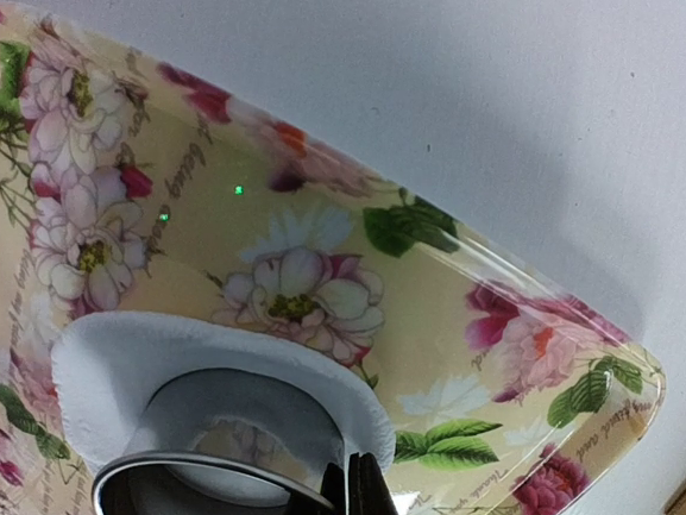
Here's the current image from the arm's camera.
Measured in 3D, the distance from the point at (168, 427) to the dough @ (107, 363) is 22 mm.
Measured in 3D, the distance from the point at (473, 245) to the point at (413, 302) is 24 mm.
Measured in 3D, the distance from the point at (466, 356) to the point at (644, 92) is 81 mm.
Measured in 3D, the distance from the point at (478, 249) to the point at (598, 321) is 35 mm.
